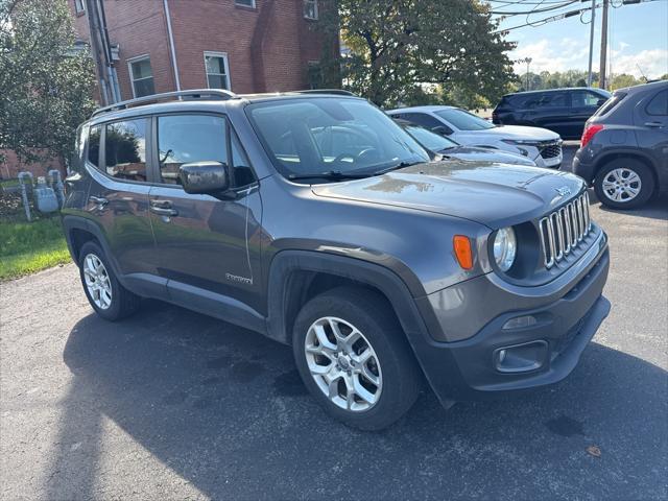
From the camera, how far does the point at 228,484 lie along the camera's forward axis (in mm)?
2652

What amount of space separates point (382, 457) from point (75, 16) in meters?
19.1

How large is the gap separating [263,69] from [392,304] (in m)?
15.9

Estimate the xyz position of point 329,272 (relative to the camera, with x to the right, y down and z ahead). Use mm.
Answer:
(-25, 119, 2770)

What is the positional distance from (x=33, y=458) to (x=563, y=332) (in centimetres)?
300

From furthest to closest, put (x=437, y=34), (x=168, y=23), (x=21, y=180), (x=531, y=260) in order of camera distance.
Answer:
(x=437, y=34), (x=168, y=23), (x=21, y=180), (x=531, y=260)

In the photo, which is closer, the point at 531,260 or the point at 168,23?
the point at 531,260

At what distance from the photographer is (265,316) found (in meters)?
3.25

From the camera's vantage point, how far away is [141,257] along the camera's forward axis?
4.13m

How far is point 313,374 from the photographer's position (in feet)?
10.1

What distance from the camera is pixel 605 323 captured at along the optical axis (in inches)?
161

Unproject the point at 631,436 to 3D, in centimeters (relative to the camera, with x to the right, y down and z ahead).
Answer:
(158, 99, 276)

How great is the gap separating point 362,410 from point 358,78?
57.3 feet

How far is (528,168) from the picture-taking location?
344 cm

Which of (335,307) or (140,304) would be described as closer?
(335,307)

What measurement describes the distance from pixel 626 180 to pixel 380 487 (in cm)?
697

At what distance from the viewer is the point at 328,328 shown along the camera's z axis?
9.83 ft

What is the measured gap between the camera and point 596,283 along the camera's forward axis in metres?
2.98

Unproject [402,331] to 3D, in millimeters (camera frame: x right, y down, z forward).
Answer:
(354, 419, 2705)

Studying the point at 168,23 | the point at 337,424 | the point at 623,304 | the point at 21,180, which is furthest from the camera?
the point at 168,23

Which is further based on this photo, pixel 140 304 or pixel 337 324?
pixel 140 304

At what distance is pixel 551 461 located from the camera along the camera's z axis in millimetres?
2627

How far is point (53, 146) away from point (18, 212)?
168 cm
